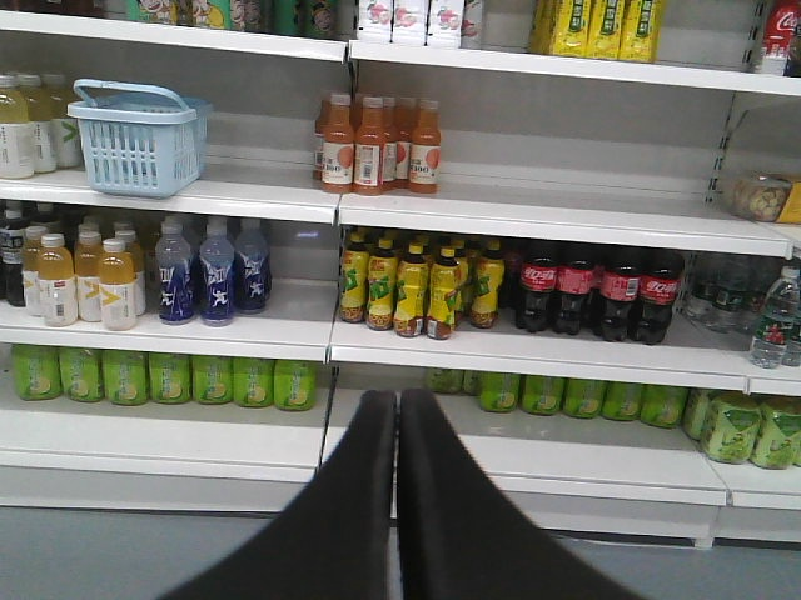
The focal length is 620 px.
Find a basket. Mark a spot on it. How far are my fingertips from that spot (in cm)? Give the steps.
Where the fingertips would meet: at (397, 435), depth ≈ 12.0 cm
Basket: at (143, 134), depth ≈ 108.3 cm
Ahead = object depth − fingertip depth = 108.3 − 12.0 = 96.3 cm
Right of the fingertips ≈ -44.0 cm
Down from the fingertips ≈ -28.6 cm
Straight-line distance = √(ahead² + right² + down²) = √(96.3² + (-44.0)² + (-28.6)²) = 109.7 cm
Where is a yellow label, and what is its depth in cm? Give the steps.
Location: (607, 21)
Edge pixels: (589, 26), (619, 30)
Apparent size = √((619 − 589)² + (30 − 26)²) = 30 px
Actual size ≈ 5.6 cm
Depth = focal length × actual size / apparent size = 620 × 5.6 / 30 = 115.7 cm
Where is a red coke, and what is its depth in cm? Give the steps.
Location: (652, 313)
Edge pixels: (638, 291), (673, 302)
Apparent size = √((673 − 638)² + (302 − 291)²) = 37 px
Actual size ≈ 8.0 cm
Depth = focal length × actual size / apparent size = 620 × 8.0 / 37 = 134.1 cm
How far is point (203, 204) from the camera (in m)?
1.172
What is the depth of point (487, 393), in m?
1.555
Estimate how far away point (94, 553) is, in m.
1.264
